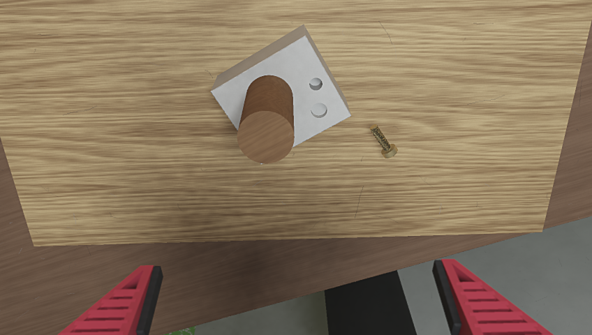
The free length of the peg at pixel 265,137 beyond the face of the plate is 63 mm.
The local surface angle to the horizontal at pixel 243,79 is 0°.
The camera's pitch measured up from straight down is 27°.
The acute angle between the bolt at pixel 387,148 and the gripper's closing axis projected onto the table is 56°.
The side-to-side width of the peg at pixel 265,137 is 29 mm.
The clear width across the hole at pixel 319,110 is 10 mm.
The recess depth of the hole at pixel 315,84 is 10 mm.
